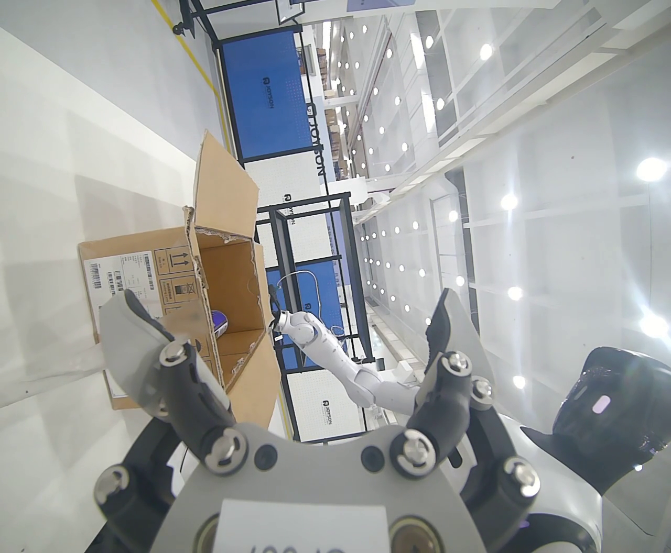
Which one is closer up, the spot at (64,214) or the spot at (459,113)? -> the spot at (64,214)
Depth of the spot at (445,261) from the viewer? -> approximately 5.45m
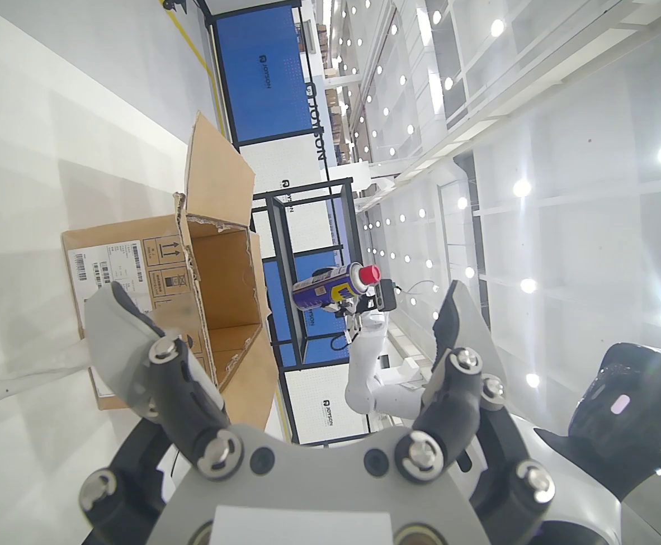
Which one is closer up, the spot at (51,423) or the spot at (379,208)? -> the spot at (51,423)
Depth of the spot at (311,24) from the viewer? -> approximately 3.06m
